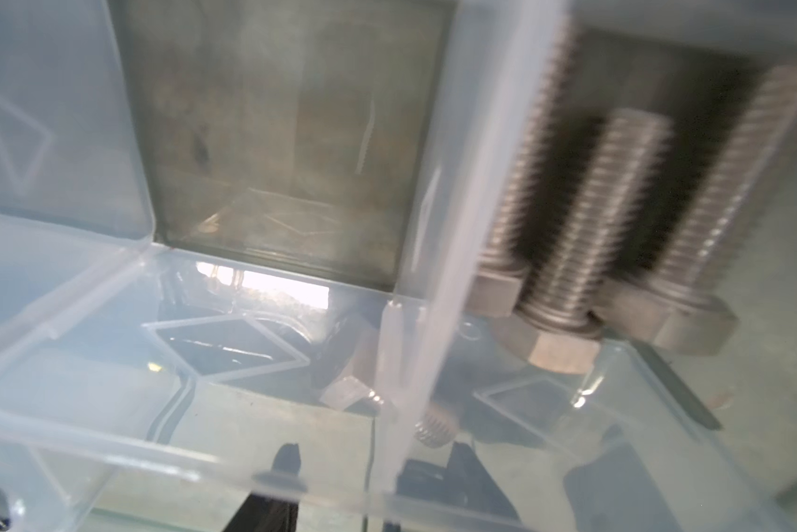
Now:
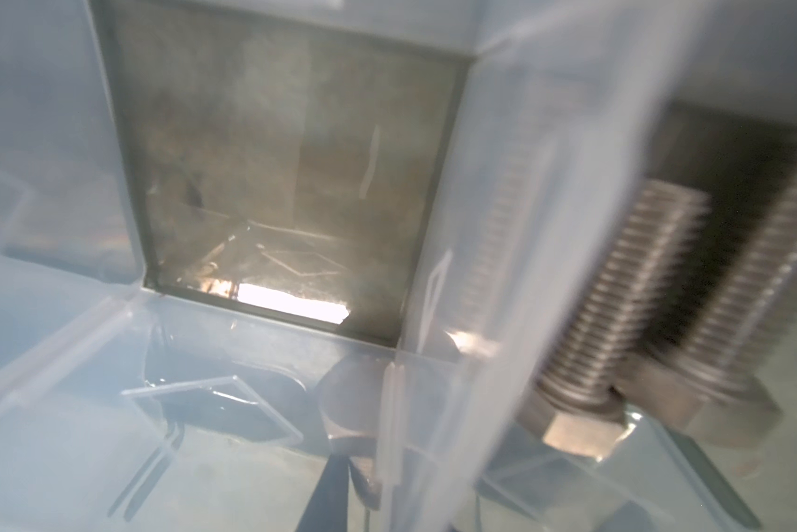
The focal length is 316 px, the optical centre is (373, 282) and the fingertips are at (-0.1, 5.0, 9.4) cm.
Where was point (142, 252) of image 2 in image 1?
[151, 207]
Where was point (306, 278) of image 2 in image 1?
[307, 236]
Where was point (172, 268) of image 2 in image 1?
[179, 225]
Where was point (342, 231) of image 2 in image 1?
[341, 180]
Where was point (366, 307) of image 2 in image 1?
[365, 254]
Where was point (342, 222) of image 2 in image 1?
[341, 171]
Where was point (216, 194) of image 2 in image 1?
[221, 146]
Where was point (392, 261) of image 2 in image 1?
[388, 207]
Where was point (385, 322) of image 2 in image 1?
[383, 268]
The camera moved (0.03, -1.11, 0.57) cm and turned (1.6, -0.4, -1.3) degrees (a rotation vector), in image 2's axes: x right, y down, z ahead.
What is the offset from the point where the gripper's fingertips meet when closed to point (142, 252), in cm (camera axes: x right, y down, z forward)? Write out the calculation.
In image 1: (151, 207)
Lens distortion: small
With the camera's turn undone = (151, 207) rotated by (-1.6, 0.4, 1.3) degrees = (157, 212)
Parallax in y = 212 - 252 = -40 px
Pixels from centre = 212 - 282 = -70 px
Depth = (focal length * move down - pixels from centre * move ahead) / parallax = (316 * (-1.11) - (-70) * 0.57) / (-40) = (-350.76 - (-39.9)) / (-40) = -310.86 / (-40) = 7.8 cm
Right of the camera = (x - centre x) * depth / focal length = (142 - 373) * 7.8 / 316 = -5.7 cm
Down from the camera = (y - centre y) * depth / focal length = (252 - 282) * 7.8 / 316 = -0.7 cm
From the fingertips = (right, down, depth) - fingertips = (-5.7, -0.7, 7.8) - (-0.1, 5.0, 9.4) = (-5.6, -5.7, -1.6) cm
Between the fingers? no
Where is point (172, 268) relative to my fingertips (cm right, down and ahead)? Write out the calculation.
In image 1: (179, 225)
Lens distortion: small
With the camera's turn undone = (179, 225) rotated by (-1.6, 0.4, 1.3) degrees = (184, 230)
Parallax in y = 230 - 268 = -38 px
Pixels from centre = 230 - 282 = -52 px
Depth = (focal length * move down - pixels from centre * move ahead) / parallax = (316 * (-1.11) - (-52) * 0.57) / (-38) = (-350.76 - (-29.64)) / (-38) = -321.12 / (-38) = 8.5 cm
Right of the camera = (x - centre x) * depth / focal length = (172 - 373) * 8.5 / 316 = -5.4 cm
Down from the camera = (y - centre y) * depth / focal length = (268 - 282) * 8.5 / 316 = -0.4 cm
From the fingertips = (right, down, depth) - fingertips = (-5.4, -0.4, 8.5) - (-0.1, 5.0, 9.4) = (-5.3, -5.4, -0.9) cm
Between the fingers? no
